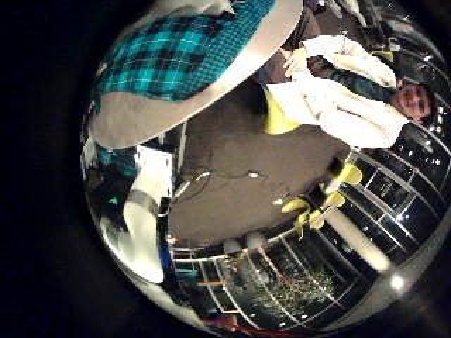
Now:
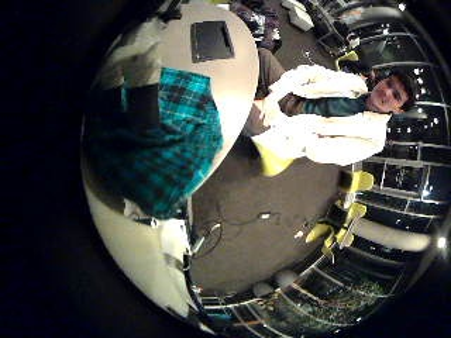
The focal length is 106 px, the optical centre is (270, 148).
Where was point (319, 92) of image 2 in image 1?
[349, 66]
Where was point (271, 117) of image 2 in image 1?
[295, 70]
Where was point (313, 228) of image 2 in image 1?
[292, 200]
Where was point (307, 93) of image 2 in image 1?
[337, 62]
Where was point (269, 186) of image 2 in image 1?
[266, 147]
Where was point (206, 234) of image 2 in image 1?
[192, 179]
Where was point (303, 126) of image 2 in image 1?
[326, 89]
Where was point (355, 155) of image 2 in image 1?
[365, 140]
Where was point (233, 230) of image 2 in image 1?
[219, 181]
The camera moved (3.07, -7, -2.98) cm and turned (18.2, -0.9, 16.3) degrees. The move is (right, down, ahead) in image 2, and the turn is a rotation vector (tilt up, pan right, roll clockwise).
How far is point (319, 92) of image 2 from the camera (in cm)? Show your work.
In image 1: (349, 66)
Lens distortion: too large to triangulate
Depth ≈ 49.9 cm
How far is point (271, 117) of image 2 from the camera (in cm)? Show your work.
In image 1: (295, 70)
Lens distortion: too large to triangulate
Depth ≈ 48.5 cm
